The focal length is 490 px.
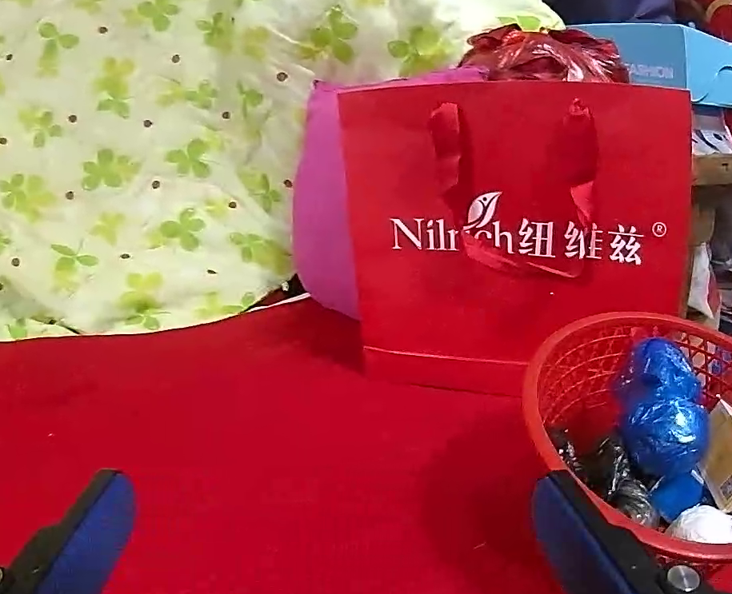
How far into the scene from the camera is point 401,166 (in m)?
0.48

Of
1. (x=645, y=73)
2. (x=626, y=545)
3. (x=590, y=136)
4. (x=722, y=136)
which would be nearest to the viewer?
(x=626, y=545)

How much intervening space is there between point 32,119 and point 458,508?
109.8 centimetres

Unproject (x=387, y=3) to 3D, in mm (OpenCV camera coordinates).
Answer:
(42, -473, 690)

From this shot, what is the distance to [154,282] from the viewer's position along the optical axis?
0.91 meters

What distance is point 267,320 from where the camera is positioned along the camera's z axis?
0.82 metres

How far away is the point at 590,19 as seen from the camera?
0.63m

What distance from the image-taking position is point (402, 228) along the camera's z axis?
1.650ft

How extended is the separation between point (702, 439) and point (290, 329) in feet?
1.99

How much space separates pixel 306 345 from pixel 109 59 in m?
0.80

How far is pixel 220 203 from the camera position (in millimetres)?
1025

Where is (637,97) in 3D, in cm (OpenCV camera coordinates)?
(23.9, -17.8, 35.9)

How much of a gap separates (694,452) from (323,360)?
1.543 ft

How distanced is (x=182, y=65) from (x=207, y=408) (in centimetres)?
79.1

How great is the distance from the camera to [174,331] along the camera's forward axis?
822mm

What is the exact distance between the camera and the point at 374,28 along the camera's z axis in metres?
0.71

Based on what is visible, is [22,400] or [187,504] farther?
[22,400]

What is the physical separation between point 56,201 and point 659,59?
1137 millimetres

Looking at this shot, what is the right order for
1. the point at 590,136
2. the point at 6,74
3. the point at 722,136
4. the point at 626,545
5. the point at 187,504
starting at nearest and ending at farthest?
the point at 626,545 < the point at 590,136 < the point at 187,504 < the point at 722,136 < the point at 6,74

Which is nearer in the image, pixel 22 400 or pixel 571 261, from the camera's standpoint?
pixel 571 261

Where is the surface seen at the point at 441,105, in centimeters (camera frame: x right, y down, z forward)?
(7.0, -17.4, 42.0)

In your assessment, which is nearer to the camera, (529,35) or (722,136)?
(529,35)

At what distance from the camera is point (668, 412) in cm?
27.6
